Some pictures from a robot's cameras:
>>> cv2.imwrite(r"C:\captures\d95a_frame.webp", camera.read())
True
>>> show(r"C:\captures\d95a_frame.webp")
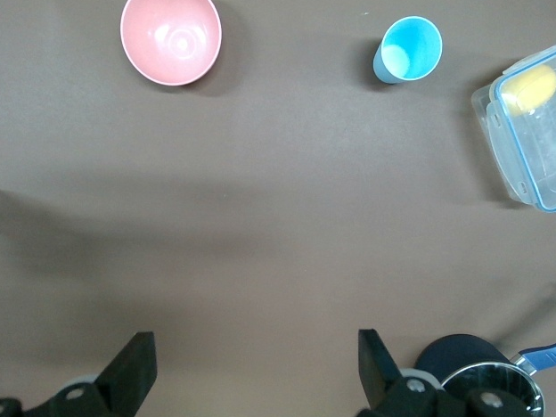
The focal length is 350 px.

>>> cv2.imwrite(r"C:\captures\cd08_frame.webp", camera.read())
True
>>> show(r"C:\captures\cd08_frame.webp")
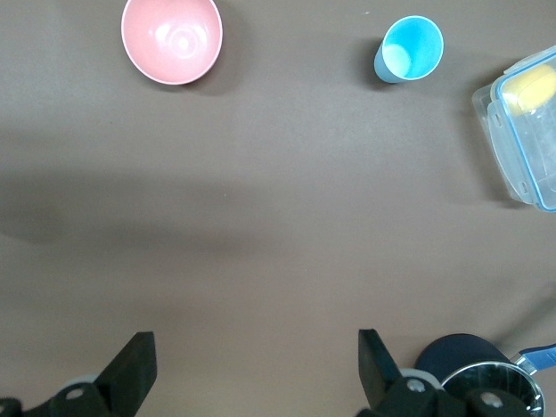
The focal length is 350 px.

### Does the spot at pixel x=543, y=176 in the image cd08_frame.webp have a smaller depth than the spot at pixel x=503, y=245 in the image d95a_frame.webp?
yes

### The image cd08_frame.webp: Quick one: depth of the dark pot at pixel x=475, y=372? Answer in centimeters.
50.7

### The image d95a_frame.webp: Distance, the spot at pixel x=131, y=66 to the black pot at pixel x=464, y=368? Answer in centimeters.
66.9

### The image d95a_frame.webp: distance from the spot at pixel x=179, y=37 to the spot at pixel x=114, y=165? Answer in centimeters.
21.8

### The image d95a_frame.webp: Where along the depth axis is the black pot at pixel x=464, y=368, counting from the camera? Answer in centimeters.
50.0

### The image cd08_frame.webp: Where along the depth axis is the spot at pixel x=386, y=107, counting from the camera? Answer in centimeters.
52.2

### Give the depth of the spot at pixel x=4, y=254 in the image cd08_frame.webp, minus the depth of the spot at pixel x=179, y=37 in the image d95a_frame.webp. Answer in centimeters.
7.8

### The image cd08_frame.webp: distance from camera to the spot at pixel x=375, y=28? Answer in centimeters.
50.3

